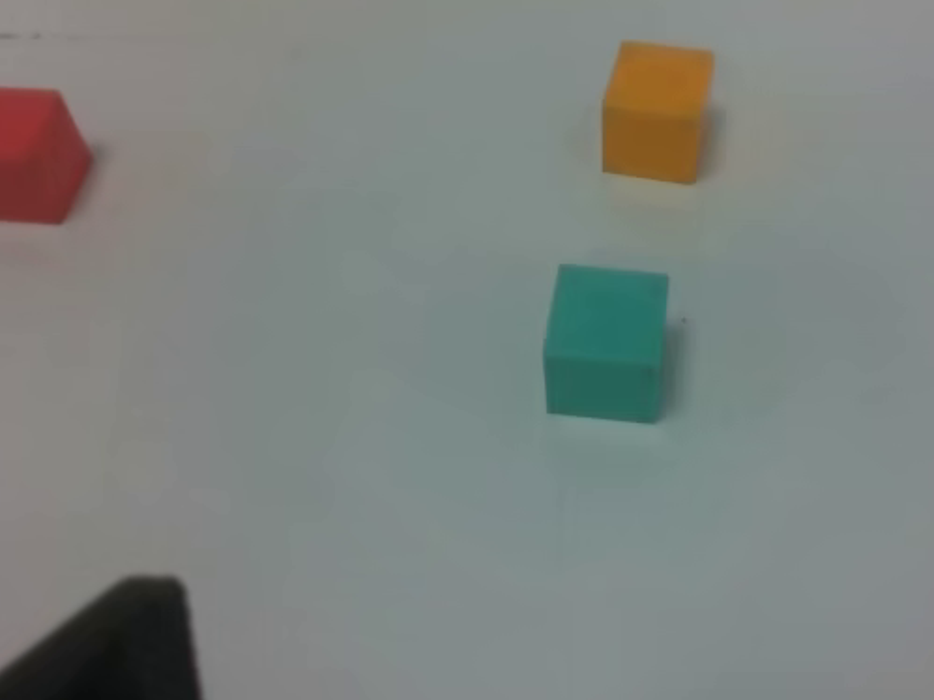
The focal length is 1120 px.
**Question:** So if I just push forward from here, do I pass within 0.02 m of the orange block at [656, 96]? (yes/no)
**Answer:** no

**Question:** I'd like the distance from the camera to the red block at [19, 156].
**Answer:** roughly 0.452 m

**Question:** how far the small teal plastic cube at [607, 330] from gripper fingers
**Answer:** roughly 0.274 m

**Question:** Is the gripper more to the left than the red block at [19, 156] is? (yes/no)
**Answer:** no

